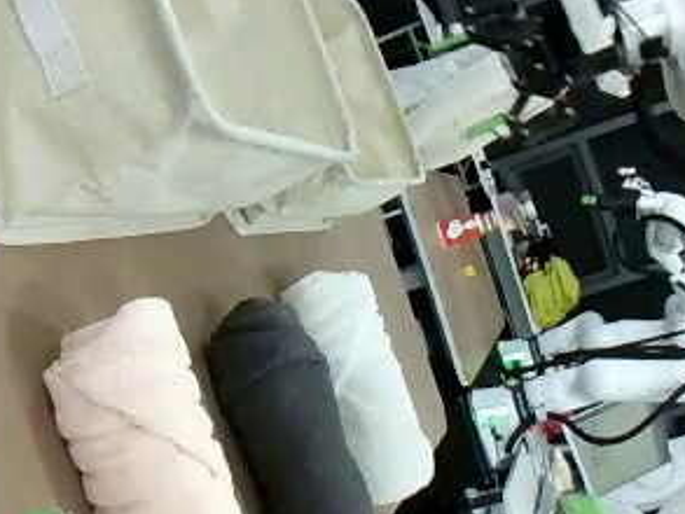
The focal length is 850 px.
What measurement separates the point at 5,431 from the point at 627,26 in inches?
24.76

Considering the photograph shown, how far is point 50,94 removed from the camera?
37.5 cm

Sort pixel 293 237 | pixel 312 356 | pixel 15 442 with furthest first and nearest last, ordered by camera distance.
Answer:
pixel 293 237 > pixel 312 356 > pixel 15 442

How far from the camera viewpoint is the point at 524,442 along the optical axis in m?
2.42

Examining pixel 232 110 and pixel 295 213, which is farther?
pixel 295 213

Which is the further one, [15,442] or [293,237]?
[293,237]

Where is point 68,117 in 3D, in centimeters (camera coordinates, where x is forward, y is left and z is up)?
(37.4, 12.6, 6.5)

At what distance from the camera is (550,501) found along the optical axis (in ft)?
8.59

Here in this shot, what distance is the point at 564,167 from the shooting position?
4.50 meters

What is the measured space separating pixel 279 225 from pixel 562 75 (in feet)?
0.98

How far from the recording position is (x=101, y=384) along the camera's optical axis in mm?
369

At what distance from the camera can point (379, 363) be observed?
2.413 ft

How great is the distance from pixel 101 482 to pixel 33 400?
53mm

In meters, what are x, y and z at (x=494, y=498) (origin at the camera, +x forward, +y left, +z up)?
(2.085, -0.393, -0.615)

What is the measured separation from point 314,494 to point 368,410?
178 millimetres

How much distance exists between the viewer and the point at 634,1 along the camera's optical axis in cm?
73.4

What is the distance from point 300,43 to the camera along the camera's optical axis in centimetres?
62.7

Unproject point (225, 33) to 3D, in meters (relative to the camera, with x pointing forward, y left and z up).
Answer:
(0.640, 0.090, 0.174)

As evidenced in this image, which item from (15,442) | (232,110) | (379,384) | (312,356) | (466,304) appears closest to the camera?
(15,442)

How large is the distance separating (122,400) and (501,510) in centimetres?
192.2

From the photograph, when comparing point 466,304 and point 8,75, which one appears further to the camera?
point 466,304

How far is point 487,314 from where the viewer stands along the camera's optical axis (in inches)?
107.66

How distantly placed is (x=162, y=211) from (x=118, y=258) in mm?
43
